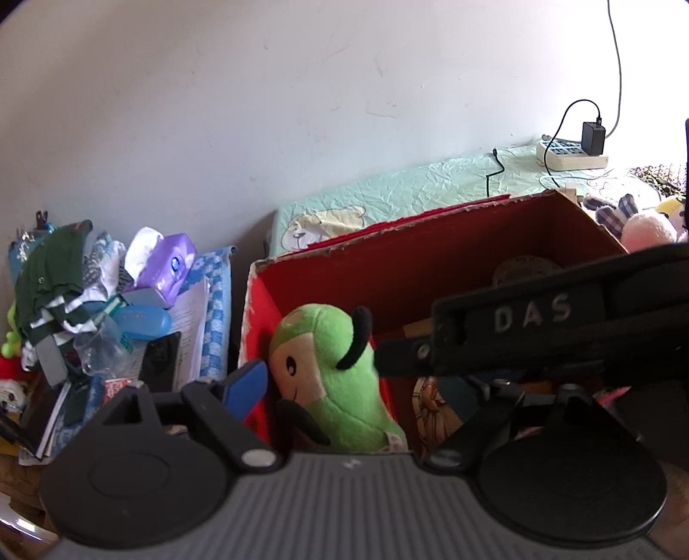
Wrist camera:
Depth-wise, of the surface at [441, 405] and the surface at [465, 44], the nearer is the surface at [441, 405].
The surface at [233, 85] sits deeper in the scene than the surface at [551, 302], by forty centimetres.
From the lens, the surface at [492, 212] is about twenty-six centimetres away.
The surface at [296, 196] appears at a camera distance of sixty-three centimetres.
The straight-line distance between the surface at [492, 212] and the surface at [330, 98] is forty-two centimetres.
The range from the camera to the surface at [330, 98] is fifty-two centimetres.
